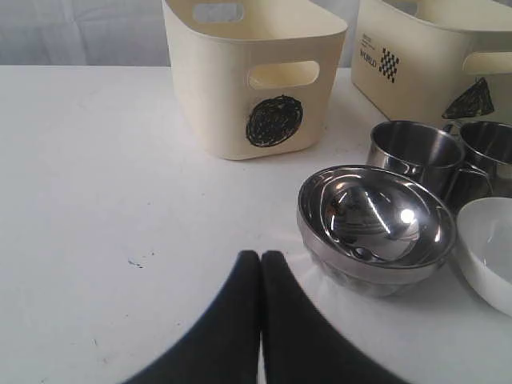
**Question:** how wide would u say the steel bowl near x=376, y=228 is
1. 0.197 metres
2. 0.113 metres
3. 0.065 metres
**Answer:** 2

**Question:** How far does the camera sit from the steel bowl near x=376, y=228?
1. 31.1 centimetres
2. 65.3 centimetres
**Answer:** 1

